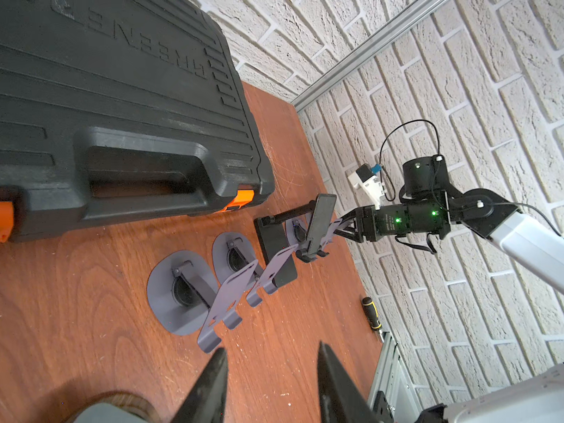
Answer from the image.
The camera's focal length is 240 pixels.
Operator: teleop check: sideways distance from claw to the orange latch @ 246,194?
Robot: left: 38 mm
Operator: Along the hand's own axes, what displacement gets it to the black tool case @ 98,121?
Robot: left: 135 mm, up: 68 mm, forward: 132 mm
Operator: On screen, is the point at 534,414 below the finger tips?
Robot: yes
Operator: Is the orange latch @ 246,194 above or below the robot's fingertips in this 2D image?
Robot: above
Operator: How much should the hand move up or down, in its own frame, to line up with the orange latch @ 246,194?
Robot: down: 26 mm
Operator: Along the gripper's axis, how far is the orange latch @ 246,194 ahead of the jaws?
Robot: about 226 mm
